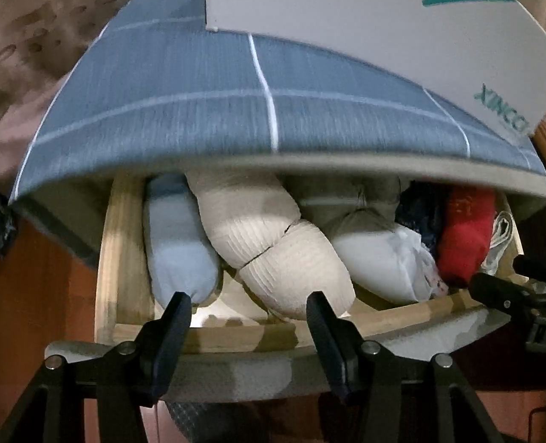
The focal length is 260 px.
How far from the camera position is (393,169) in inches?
4.63

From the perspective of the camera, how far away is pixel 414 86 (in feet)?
0.488

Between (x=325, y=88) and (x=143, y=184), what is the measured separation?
0.479ft

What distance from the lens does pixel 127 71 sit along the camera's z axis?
12.1 centimetres

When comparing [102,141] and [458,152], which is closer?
[102,141]

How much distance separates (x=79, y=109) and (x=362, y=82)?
0.165m

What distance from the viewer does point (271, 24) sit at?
140 mm

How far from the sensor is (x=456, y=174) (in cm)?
12.6

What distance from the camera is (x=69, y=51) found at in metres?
0.284

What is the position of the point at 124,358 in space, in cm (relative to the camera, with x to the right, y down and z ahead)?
(-4.5, 4.3, 6.3)

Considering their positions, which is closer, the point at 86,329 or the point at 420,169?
the point at 420,169

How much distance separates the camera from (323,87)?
127 millimetres

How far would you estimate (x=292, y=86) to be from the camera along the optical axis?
0.407 ft

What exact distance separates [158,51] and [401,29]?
158mm

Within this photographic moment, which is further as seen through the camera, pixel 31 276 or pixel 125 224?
pixel 31 276

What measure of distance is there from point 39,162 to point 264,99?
119mm

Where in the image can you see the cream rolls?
[286, 270]

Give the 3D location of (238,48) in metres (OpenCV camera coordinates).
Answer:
(-0.019, -0.109, 0.138)
